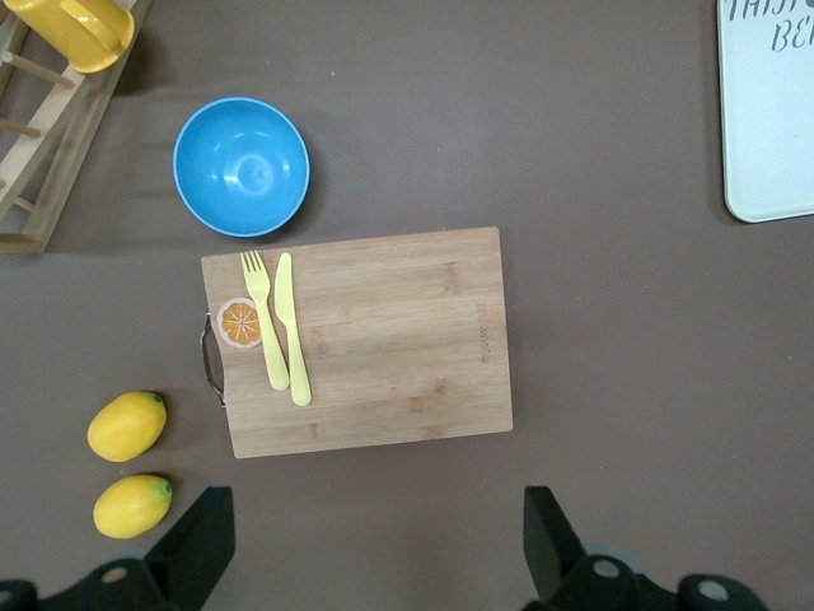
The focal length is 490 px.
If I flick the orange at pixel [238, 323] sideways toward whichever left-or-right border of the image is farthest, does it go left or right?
right
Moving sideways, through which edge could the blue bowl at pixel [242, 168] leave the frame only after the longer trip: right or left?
right
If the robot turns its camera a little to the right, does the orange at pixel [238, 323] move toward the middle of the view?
no
